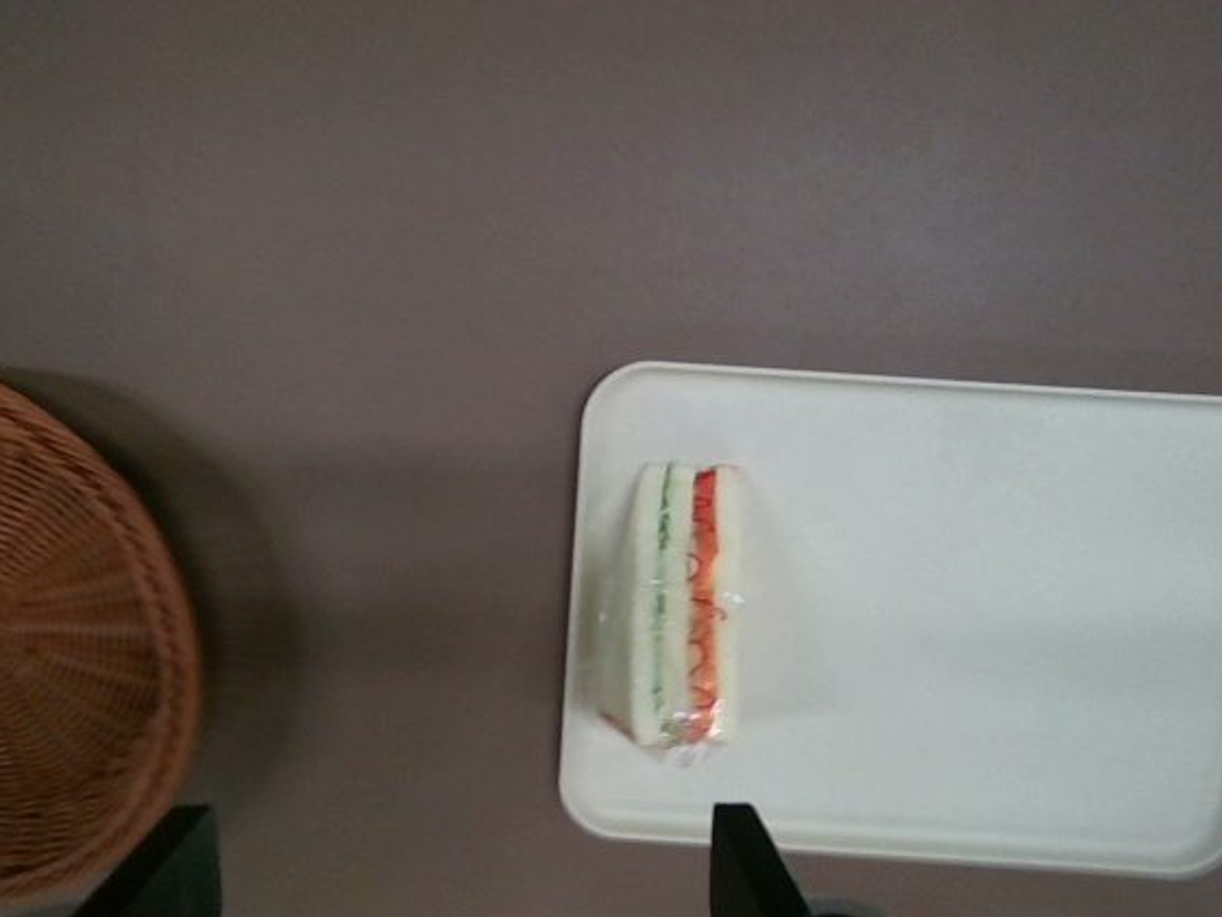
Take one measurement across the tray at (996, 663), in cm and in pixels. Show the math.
Actual size: about 26.3 cm
Edges: (900, 857), (929, 383)
Size in the image = sqrt((929 - 900)^2 + (857 - 383)^2) = 475 px
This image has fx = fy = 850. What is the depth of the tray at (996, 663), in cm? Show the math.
Distance = focal length * actual size / size in the image = 850 * 26.3 / 475 = 47.1 cm
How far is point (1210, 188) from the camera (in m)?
0.390
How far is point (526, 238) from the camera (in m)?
0.412
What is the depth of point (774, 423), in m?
0.423
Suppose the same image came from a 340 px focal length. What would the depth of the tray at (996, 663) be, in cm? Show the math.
Distance = focal length * actual size / size in the image = 340 * 26.3 / 475 = 18.8 cm
